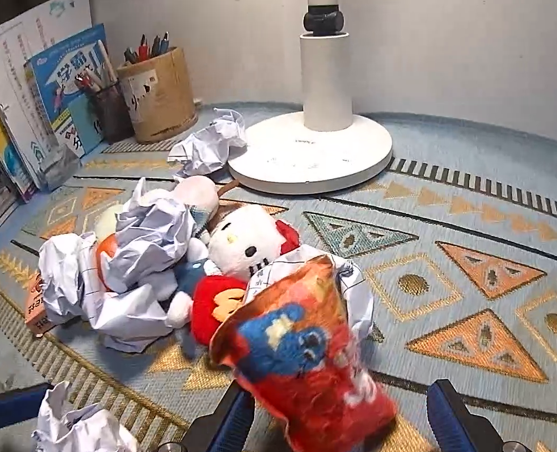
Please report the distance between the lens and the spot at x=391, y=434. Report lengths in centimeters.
approximately 11.8cm
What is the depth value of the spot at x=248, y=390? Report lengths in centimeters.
approximately 10.3cm
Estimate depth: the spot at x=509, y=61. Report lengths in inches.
approximately 9.5in
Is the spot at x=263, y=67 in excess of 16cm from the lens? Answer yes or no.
yes
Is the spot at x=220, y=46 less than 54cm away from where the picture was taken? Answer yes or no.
yes
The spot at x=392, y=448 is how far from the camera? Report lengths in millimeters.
approximately 113mm
